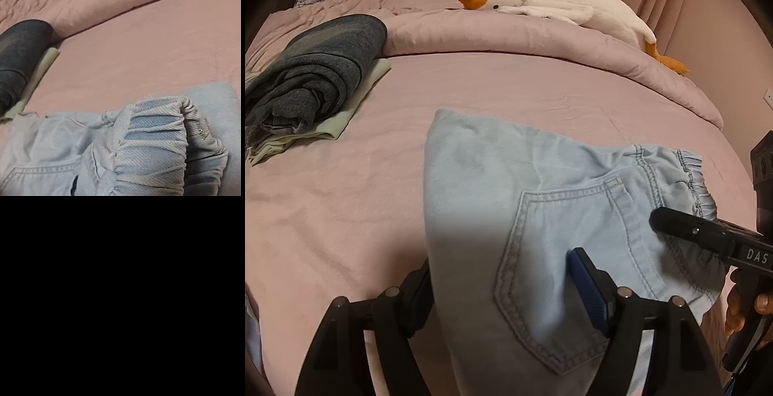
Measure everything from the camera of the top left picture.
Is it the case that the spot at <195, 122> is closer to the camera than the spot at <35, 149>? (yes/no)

yes

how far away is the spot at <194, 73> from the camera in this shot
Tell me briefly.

Roughly 6.1in.

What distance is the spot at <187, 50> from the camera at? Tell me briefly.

7.1in from the camera.

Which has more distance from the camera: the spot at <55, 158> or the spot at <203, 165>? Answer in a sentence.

The spot at <55, 158>, it's more distant.

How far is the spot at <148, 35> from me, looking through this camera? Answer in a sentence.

The depth is 9.4in.

